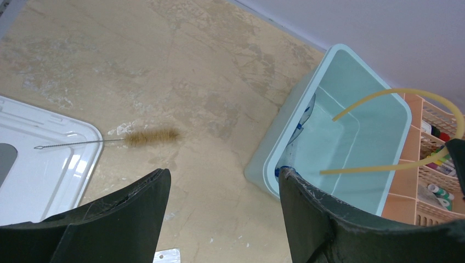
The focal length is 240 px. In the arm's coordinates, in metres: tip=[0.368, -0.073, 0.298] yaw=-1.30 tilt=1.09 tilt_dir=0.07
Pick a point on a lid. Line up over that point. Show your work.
Lid: pixel (45, 175)
Where the gripper would land: (171, 181)
Offset right in the image: about -0.177 m
Offset up in the image: about 0.006 m
Image right, in the arm's axes = (cos(yaw), sin(yaw)) = (cos(-1.30), sin(-1.30)) = (0.267, -0.964)
Image up, in the arm's axes = (-sin(yaw), cos(yaw)) = (0.964, 0.267)
Move = offset right * image right + offset up * image up = -0.177 * (0.267, -0.964) + 0.006 * (0.964, 0.267) = (-0.041, 0.172) m
Target = tip + move = (0.368, -0.073) + (-0.041, 0.172) = (0.327, 0.099) m
Distance to move = sqrt((-0.041)^2 + 0.172^2) = 0.177 m
Already lined up (within 0.02 m)? 0.177 >= 0.02, so no
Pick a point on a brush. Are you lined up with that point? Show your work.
Brush: pixel (136, 139)
Where the gripper would land: (171, 181)
Offset right in the image: about -0.063 m
Offset up in the image: about 0.069 m
Image right, in the arm's axes = (cos(yaw), sin(yaw)) = (cos(-1.30), sin(-1.30)) = (0.267, -0.964)
Image up, in the arm's axes = (-sin(yaw), cos(yaw)) = (0.964, 0.267)
Move = offset right * image right + offset up * image up = -0.063 * (0.267, -0.964) + 0.069 * (0.964, 0.267) = (0.050, 0.079) m
Target = tip + move = (0.368, -0.073) + (0.050, 0.079) = (0.418, 0.006) m
Distance to move = sqrt(0.050^2 + 0.079^2) = 0.093 m
Lined up (within 0.02 m)? 0.093 >= 0.02, so no
